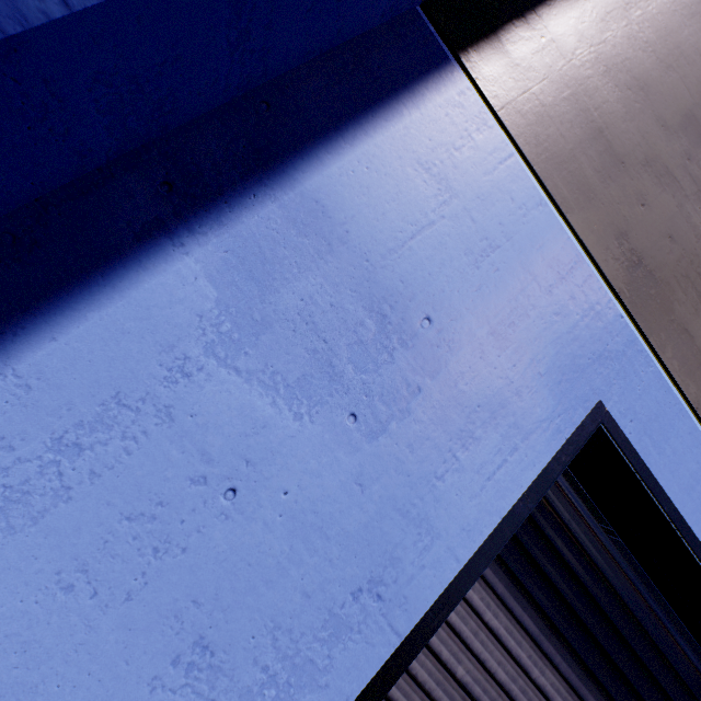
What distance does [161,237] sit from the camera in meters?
1.18

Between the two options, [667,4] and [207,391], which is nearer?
[207,391]

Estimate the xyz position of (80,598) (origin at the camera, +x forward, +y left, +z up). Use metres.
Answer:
(1.03, 0.79, -0.73)

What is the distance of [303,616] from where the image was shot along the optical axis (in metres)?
1.20

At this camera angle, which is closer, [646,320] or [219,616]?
[219,616]

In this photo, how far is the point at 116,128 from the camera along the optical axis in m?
1.07

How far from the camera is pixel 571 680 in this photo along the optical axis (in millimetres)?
1860

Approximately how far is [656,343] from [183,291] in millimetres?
2228

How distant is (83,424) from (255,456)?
1.72ft

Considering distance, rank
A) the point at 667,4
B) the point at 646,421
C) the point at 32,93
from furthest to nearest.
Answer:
the point at 667,4, the point at 646,421, the point at 32,93

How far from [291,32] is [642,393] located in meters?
2.17

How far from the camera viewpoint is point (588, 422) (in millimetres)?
1618

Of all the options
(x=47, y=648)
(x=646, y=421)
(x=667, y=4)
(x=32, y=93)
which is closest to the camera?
(x=32, y=93)

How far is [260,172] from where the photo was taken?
129cm

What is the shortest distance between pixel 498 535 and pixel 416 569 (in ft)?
1.24

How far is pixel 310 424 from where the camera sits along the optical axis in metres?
1.26

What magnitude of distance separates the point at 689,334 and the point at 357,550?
206 cm

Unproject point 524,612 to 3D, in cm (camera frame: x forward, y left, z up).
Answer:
(182, -90, -136)

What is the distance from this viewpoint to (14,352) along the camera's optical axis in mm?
1034

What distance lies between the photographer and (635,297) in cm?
179

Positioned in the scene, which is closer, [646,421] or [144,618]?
[144,618]

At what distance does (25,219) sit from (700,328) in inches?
119

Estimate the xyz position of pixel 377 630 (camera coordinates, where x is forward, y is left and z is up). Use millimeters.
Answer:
(1262, -97, -1007)
